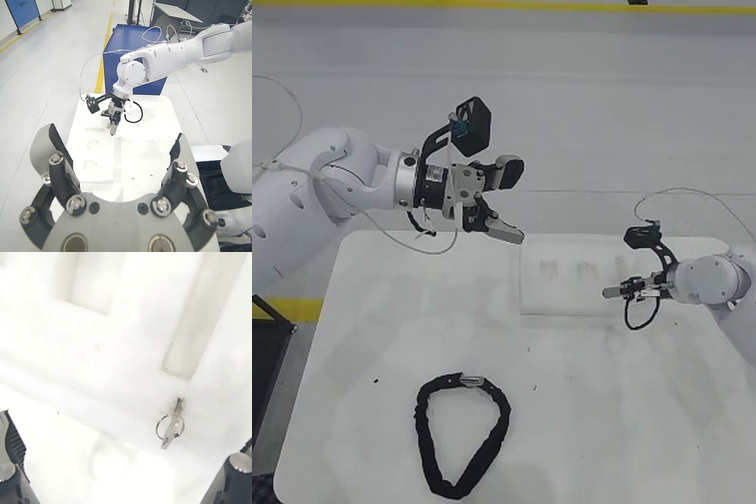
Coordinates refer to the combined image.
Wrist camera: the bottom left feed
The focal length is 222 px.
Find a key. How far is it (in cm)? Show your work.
Location: (169, 427)
Edges: (163, 416), (182, 432)
Span in pixels = √((182 − 163)² + (432 − 416)²) = 25 px
Real span ≈ 1.8 cm
Distance from the camera = focal length × real span / span in pixels = 222 × 1.8 / 25 = 16.0 cm
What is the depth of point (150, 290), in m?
0.139
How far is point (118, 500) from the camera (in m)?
0.234
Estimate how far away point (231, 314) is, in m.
0.127
